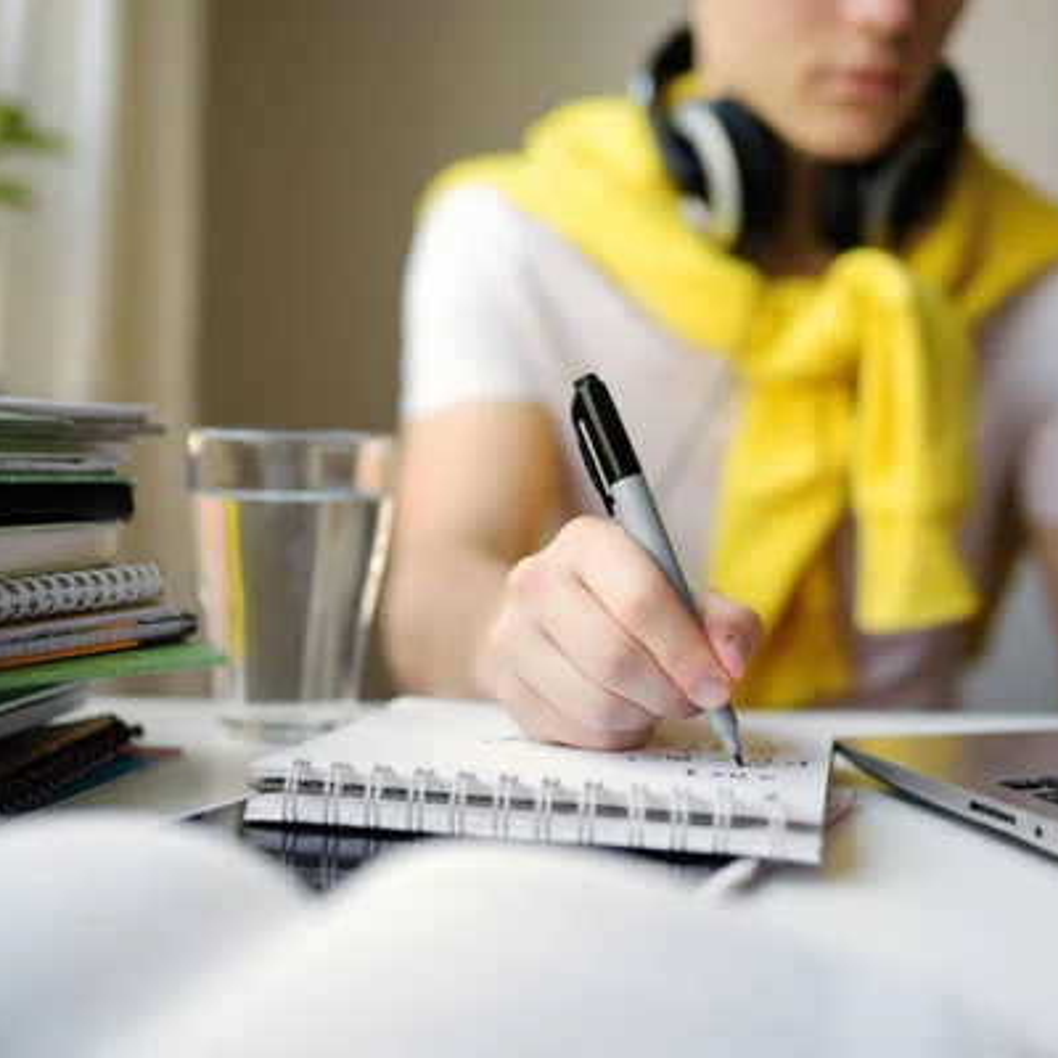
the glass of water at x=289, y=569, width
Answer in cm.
6.8 centimetres
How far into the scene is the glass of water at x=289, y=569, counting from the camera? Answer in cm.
72.9 centimetres
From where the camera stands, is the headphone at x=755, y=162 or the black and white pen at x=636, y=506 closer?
the black and white pen
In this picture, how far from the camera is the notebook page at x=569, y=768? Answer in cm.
57.9 centimetres
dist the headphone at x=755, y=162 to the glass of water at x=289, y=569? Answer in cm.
41.1 centimetres
